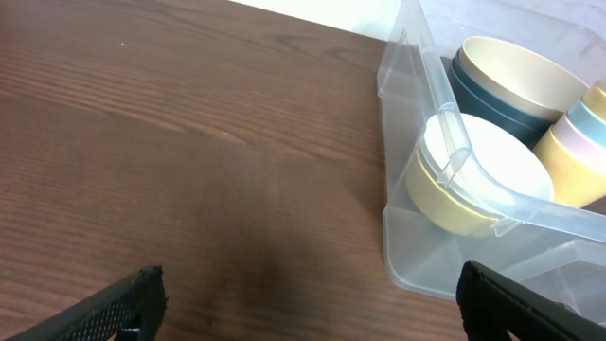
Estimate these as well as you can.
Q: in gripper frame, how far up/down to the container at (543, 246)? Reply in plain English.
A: For the arm to point straight at the container at (543, 246), its up/down shift in the gripper frame is 4.3 cm down.
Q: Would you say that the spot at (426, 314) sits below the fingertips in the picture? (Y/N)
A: Y.
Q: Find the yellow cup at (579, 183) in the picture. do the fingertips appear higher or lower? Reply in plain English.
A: In the picture, the fingertips appear lower than the yellow cup at (579, 183).
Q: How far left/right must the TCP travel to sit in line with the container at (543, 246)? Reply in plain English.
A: My estimate is 13.7 cm to the right.
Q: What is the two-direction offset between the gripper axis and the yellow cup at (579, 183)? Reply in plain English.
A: Go 24.8 cm to the right and 5.8 cm down.
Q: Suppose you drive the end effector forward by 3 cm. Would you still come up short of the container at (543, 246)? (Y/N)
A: Y
